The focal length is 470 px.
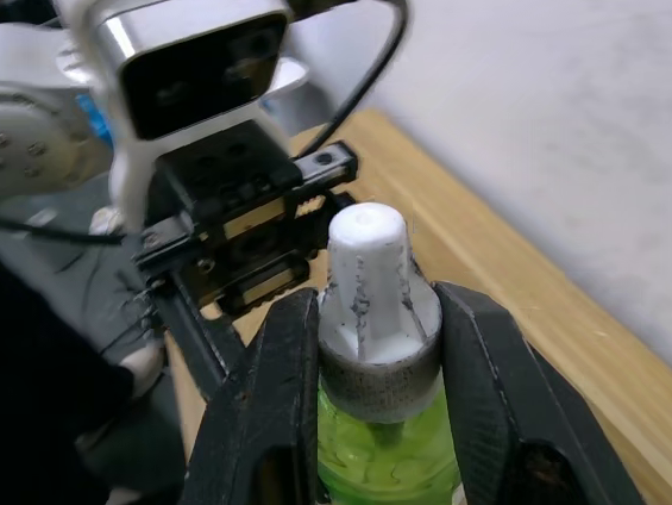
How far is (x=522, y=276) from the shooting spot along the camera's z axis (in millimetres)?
350

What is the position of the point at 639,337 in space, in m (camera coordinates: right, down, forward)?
(0.213, 0.060, 0.322)

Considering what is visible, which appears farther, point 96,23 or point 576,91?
point 576,91

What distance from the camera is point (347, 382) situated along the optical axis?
88 mm

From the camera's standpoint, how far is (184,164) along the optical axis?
138mm

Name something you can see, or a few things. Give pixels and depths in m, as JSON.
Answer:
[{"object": "white cap", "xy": [366, 276], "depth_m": 0.079}]

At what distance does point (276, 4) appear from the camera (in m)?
0.100

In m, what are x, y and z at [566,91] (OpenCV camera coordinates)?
(0.150, -0.105, 0.299)

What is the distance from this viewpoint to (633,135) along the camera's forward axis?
10.40 inches

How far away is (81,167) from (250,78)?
114 millimetres

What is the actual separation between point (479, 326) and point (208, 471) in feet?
0.152

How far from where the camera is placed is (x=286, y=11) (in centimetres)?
10.1

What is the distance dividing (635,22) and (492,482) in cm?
26.4

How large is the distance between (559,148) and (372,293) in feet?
0.985

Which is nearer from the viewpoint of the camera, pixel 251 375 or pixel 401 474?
pixel 251 375

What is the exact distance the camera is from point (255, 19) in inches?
3.91

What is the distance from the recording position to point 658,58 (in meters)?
0.233

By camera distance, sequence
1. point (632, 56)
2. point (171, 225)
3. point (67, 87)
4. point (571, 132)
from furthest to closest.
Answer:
point (571, 132) > point (632, 56) > point (67, 87) > point (171, 225)
